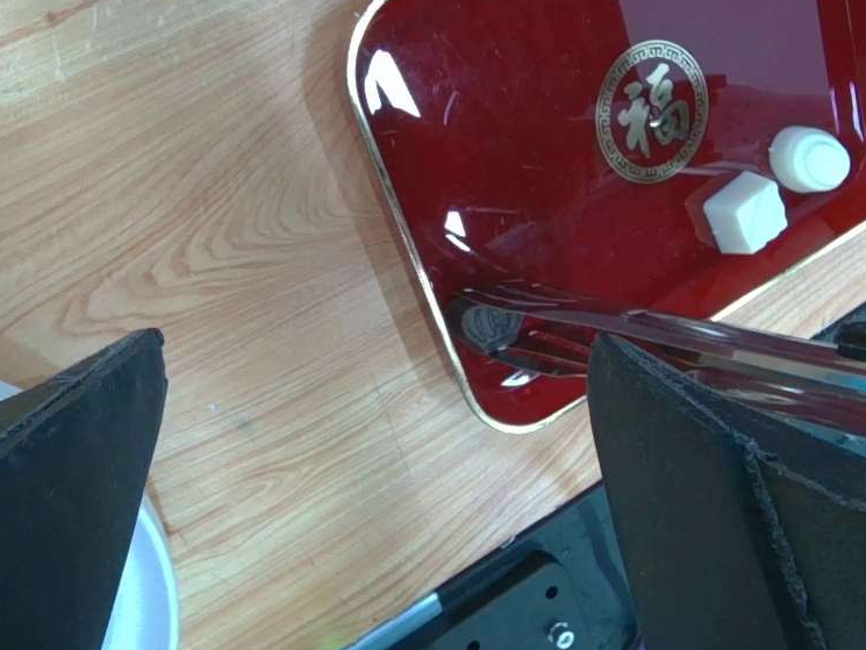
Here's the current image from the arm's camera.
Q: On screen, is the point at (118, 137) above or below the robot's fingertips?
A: Above
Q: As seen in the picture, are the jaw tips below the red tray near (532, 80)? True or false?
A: True
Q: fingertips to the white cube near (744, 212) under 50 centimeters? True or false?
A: True
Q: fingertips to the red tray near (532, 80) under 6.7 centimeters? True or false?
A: False
